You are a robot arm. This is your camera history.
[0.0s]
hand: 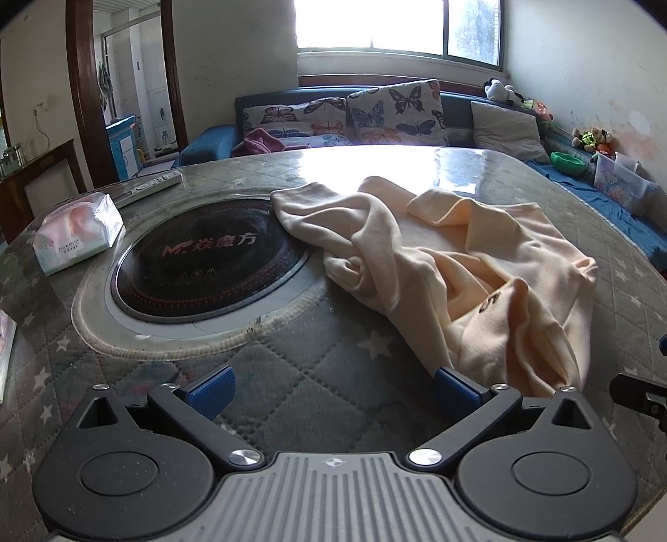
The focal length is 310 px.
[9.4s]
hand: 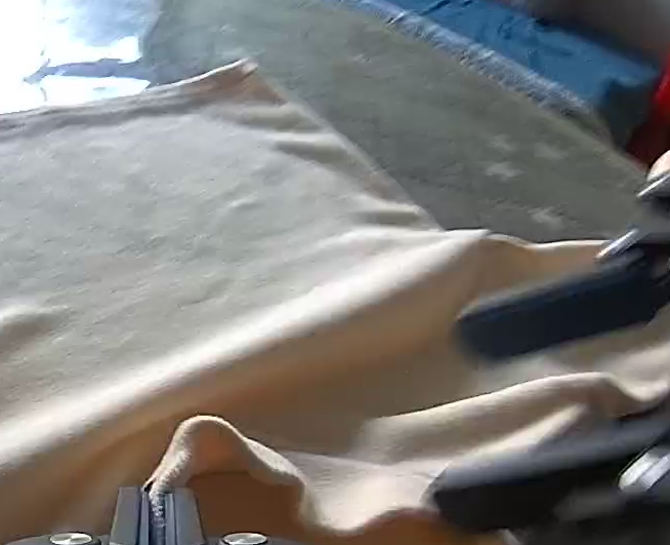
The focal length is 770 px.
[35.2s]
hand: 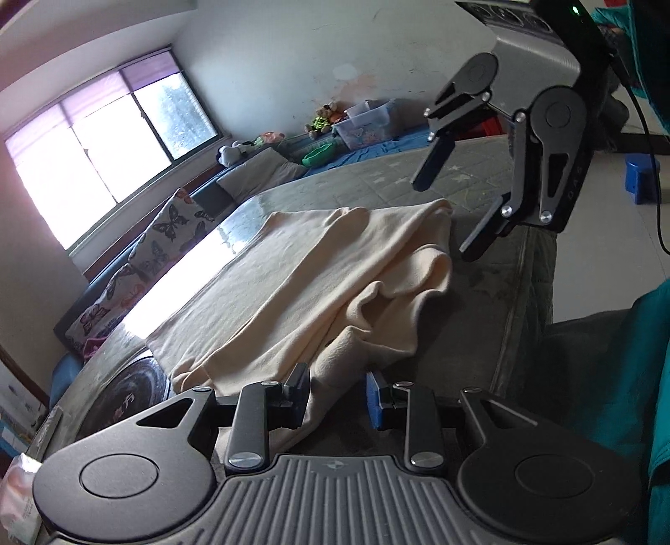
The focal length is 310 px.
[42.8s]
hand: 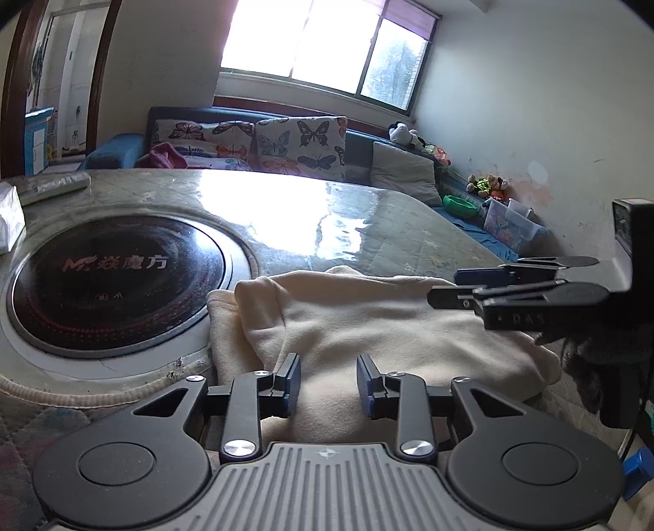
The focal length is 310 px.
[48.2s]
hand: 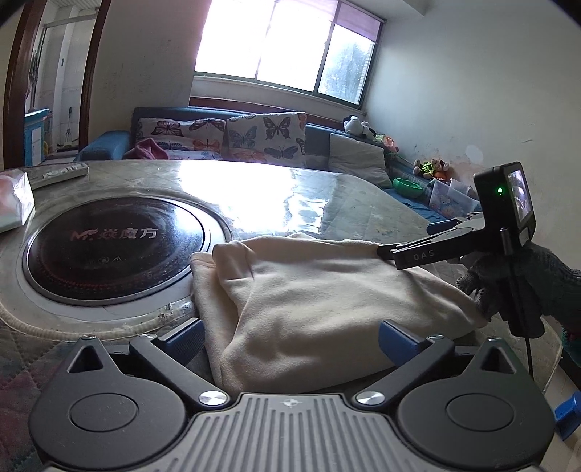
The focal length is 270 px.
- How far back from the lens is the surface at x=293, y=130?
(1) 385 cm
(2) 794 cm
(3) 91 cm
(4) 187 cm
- 4
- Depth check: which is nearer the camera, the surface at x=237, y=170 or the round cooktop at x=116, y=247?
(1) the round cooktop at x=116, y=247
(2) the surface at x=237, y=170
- 1
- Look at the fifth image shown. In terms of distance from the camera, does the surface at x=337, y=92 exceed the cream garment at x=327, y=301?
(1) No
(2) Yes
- 2
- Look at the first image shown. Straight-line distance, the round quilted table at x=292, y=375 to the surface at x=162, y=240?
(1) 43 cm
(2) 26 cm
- 2
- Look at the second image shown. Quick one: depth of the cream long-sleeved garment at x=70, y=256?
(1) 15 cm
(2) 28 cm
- 2
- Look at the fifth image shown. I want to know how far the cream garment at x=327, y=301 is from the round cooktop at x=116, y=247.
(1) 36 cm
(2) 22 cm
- 2
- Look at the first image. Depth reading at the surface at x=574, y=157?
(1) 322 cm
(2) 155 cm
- 2
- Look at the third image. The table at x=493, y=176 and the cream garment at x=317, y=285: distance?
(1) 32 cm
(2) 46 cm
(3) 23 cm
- 3
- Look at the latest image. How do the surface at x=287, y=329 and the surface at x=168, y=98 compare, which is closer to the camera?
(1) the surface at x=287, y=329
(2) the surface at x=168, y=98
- 1
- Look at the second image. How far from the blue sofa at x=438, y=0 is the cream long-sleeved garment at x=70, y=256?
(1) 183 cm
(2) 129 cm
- 1
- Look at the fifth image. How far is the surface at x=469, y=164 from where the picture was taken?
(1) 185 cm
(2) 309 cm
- 1
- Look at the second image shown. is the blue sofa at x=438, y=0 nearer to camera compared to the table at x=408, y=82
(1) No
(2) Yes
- 1
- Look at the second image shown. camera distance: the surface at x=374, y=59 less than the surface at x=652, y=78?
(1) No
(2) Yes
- 2
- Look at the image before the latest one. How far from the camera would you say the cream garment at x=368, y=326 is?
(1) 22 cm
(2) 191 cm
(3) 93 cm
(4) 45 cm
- 1
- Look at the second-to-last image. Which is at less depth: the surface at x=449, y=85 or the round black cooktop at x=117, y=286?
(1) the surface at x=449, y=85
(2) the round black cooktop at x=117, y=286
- 2
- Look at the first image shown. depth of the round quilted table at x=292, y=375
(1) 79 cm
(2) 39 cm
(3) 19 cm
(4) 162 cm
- 3
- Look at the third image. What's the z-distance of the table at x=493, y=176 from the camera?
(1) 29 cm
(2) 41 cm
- 1
